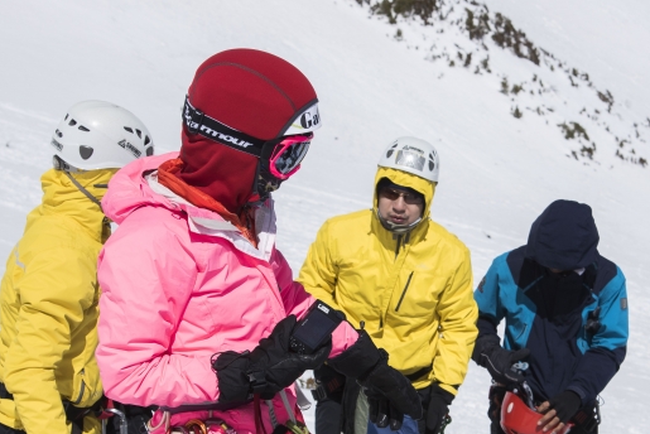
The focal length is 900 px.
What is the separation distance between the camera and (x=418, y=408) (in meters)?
3.61

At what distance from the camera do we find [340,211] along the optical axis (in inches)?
608

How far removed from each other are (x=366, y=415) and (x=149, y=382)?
4.52 ft

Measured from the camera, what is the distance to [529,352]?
13.9 ft

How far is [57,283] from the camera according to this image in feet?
10.7

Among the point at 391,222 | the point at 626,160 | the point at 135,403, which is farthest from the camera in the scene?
the point at 626,160

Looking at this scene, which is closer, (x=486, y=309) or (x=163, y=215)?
(x=163, y=215)

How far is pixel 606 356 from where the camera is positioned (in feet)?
13.8

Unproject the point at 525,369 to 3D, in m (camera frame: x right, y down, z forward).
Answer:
(0.98, 0.74, 4.28)

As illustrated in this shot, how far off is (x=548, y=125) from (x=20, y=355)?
75.1 feet

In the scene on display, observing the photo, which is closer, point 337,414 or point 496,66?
point 337,414

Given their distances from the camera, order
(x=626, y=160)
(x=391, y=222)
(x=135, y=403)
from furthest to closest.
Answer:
(x=626, y=160), (x=391, y=222), (x=135, y=403)

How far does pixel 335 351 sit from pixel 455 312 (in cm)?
107

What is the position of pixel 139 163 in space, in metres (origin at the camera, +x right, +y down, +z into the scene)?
(-0.60, -0.17, 3.12)

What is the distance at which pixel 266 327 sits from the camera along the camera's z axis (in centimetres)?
305

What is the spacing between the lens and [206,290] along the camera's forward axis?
2.91 m

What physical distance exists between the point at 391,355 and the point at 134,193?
5.38 ft

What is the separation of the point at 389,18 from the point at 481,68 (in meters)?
3.04

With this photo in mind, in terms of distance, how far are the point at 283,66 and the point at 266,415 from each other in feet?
3.81

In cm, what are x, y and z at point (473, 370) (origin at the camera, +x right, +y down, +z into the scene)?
(176, 181, 1042)

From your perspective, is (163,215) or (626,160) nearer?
(163,215)

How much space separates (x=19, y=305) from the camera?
11.0 feet

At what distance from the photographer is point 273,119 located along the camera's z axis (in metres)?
2.90
